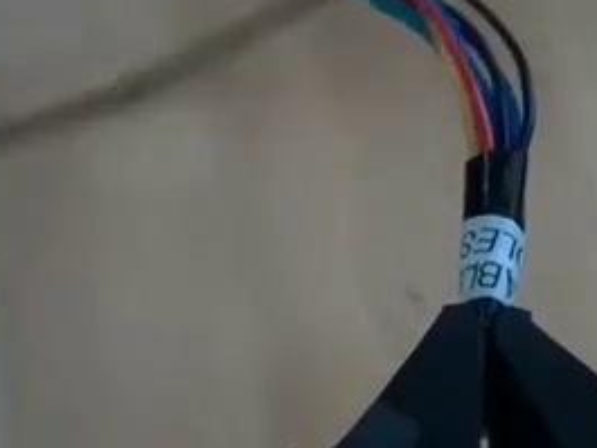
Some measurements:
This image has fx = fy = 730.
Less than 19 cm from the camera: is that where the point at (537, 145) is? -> No
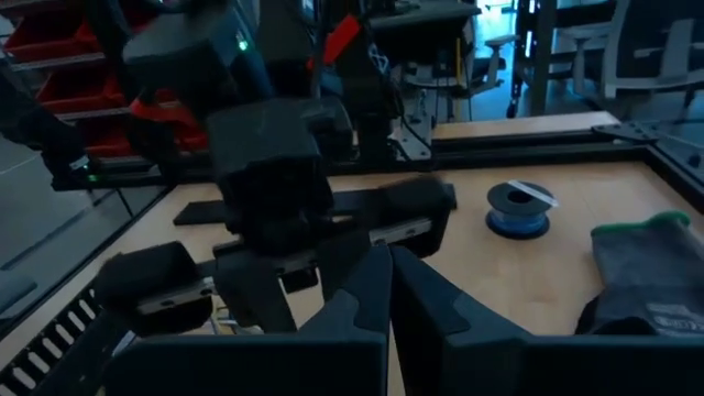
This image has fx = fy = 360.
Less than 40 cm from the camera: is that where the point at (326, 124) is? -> Yes
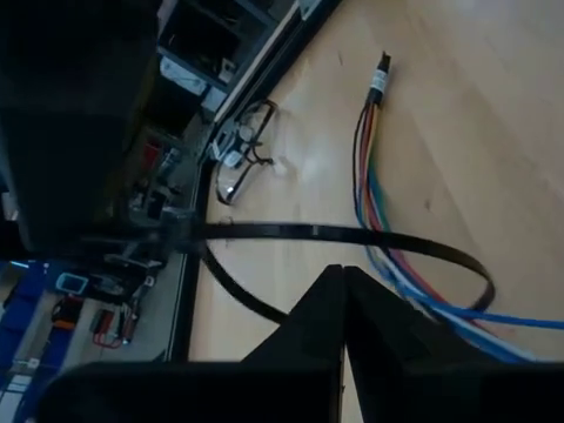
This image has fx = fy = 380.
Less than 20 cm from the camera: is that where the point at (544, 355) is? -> Yes
